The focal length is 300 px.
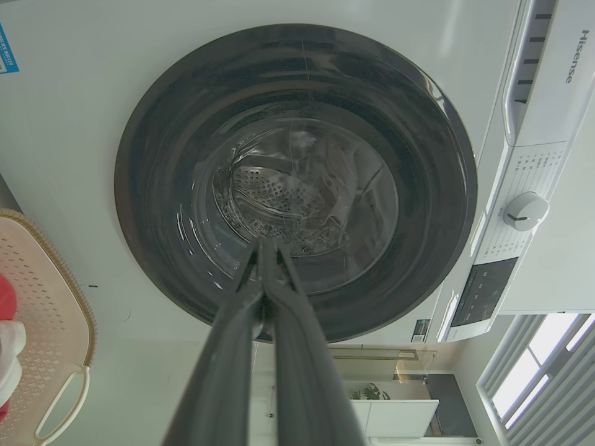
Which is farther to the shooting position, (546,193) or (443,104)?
(546,193)

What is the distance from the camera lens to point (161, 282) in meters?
0.44

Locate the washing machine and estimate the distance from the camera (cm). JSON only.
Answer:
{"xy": [68, 155], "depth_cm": 37.5}

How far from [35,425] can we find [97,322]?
20.4cm

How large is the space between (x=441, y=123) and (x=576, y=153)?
274 mm

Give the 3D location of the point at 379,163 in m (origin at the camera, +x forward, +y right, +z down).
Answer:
(0.395, 0.102, -0.074)

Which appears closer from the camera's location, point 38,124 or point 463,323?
point 38,124

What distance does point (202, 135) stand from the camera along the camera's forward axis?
1.175 ft

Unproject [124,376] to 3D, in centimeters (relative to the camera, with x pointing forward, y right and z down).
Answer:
(71.6, -45.1, 40.4)

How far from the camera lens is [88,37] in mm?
316

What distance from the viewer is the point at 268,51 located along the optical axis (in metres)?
0.32

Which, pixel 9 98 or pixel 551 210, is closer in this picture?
pixel 9 98

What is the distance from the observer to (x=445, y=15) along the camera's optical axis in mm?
320

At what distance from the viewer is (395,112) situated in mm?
338

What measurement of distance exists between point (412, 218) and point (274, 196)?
0.19 meters

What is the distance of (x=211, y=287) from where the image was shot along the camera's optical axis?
480 mm

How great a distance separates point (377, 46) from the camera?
0.33 metres

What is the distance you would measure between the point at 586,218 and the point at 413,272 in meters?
0.33
